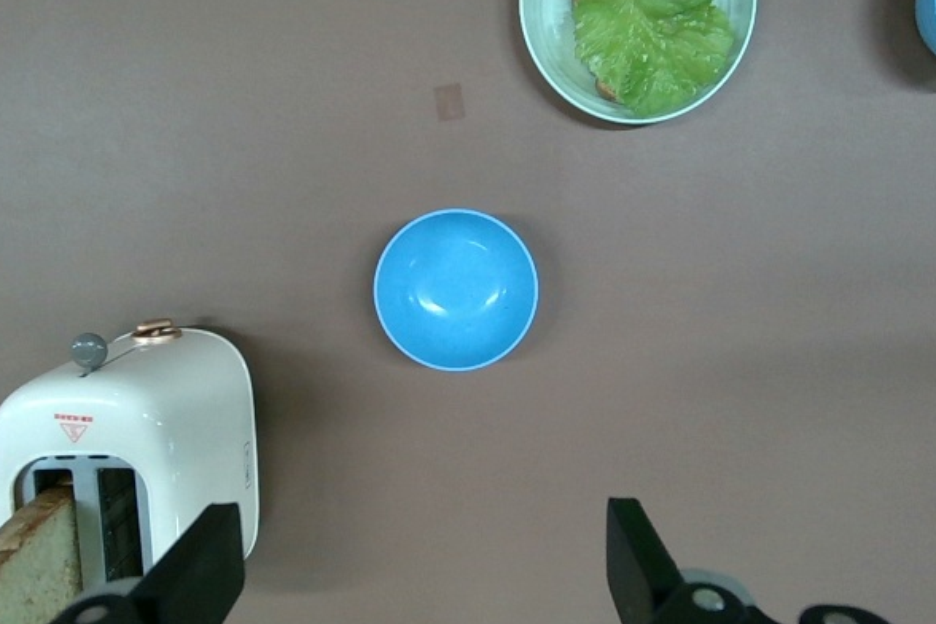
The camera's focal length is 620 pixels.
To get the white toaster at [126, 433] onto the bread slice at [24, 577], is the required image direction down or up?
down
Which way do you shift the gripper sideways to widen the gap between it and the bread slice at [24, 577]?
right
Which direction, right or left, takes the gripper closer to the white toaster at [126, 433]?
left
